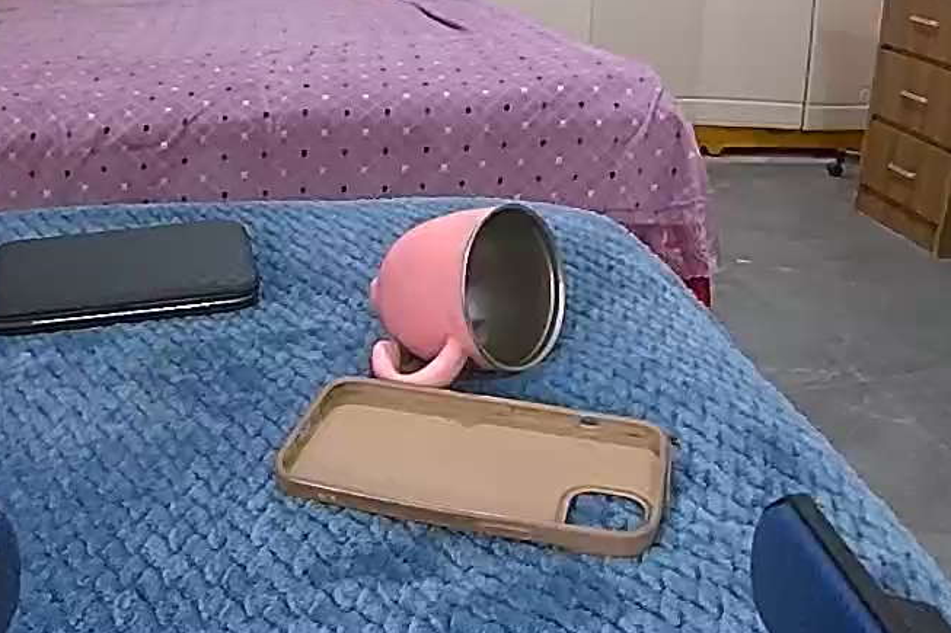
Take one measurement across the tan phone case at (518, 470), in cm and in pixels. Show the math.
True size ≈ 15.6 cm
Opposite edges: (292, 430), (669, 497)
Size in pixels = √((669 − 292)² + (497 − 430)²) = 383 px
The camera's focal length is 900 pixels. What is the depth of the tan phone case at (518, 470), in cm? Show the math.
Distance from the camera = focal length × true size ÷ size in pixels = 900 × 15.6 ÷ 383 = 36.7 cm
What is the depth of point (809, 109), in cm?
272.7
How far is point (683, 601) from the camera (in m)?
0.275
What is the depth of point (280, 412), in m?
0.394
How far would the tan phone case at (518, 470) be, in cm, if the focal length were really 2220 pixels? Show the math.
Distance from the camera = focal length × true size ÷ size in pixels = 2220 × 15.6 ÷ 383 = 90.4 cm
